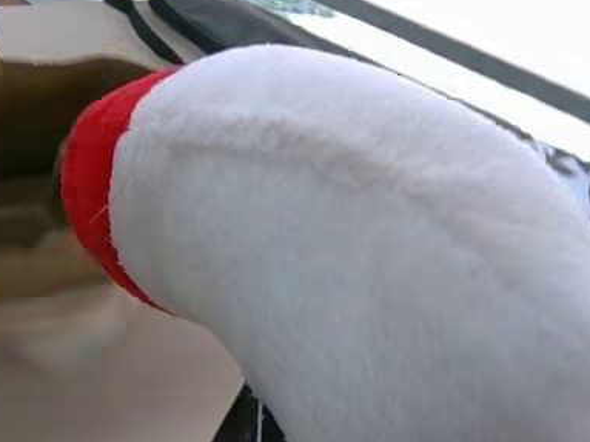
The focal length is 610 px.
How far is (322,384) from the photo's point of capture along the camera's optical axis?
5.5 cm

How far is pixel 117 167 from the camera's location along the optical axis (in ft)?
0.238

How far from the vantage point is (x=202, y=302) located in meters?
0.066

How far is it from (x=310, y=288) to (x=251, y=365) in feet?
0.038

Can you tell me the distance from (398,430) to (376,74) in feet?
0.118

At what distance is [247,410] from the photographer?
0.069 metres

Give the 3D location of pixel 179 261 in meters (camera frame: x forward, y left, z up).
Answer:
(0.066, 0.013, -0.004)

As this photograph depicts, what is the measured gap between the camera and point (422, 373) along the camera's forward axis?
5.1 cm

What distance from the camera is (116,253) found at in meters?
0.080

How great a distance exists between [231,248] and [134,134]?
0.80 inches

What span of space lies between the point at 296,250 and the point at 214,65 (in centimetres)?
2.7

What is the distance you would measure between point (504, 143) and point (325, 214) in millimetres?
19

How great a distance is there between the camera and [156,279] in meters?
0.073

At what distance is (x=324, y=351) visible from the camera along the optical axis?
5.5 centimetres

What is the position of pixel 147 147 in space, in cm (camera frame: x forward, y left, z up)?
(6.8, 1.6, 0.8)

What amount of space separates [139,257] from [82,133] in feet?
0.075

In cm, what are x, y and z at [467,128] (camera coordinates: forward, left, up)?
(5.9, -1.6, 0.9)

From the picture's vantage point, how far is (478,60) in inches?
32.67
